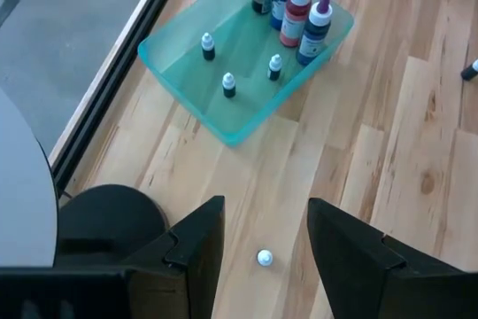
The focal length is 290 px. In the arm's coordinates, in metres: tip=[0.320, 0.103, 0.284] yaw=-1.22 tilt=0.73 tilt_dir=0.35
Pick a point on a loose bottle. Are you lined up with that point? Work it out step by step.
Loose bottle: at (265, 258)
Where the gripper would land if lowered straight down: (255, 258)
Offset right in the picture: about 0.010 m
Offset up in the picture: about -0.002 m
Picture right, in the arm's axes = (cos(yaw), sin(yaw)) = (cos(-1.22), sin(-1.22)) = (0.344, -0.939)
Picture up, in the arm's axes = (-sin(yaw), cos(yaw)) = (0.939, 0.344)
Move = offset right * picture right + offset up * picture up = 0.010 * (0.344, -0.939) + (-0.002) * (0.939, 0.344) = (0.002, -0.010) m
Goal = tip + move = (0.320, 0.103) + (0.002, -0.010) = (0.322, 0.093) m
Distance to move = sqrt(0.002^2 + (-0.010)^2) = 0.010 m
Lined up (within 0.02 m)? 0.010 < 0.02, so yes
